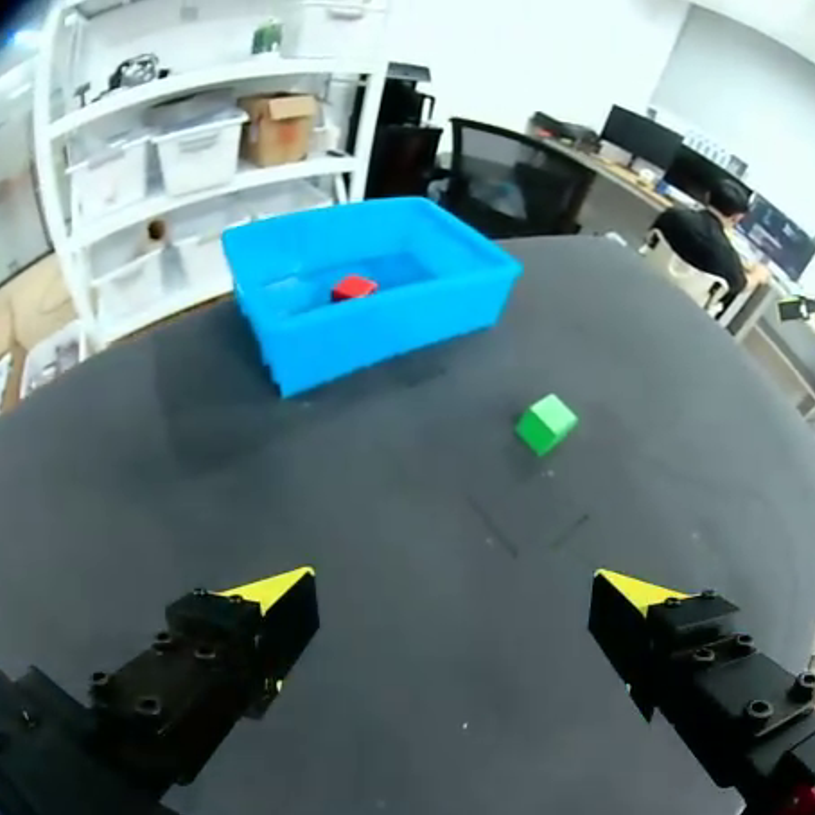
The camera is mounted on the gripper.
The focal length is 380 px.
Is this statement false or true: the blue plastic box located at (349, 243) is smaller than the green cube located at (548, 422) in real life? false
Measuring in pixels up from the bottom edge of the photo, is the small red cube located at (352, 288) at a greater height than the green cube located at (548, 422)? yes
Would moving the small red cube located at (352, 288) leftward in the camera view bring it horizontally closer to the green cube located at (548, 422)? no
Tap the green cube located at (548, 422) on its side nearest the small red cube located at (352, 288). Does it scoot right or left as the camera sees it? right
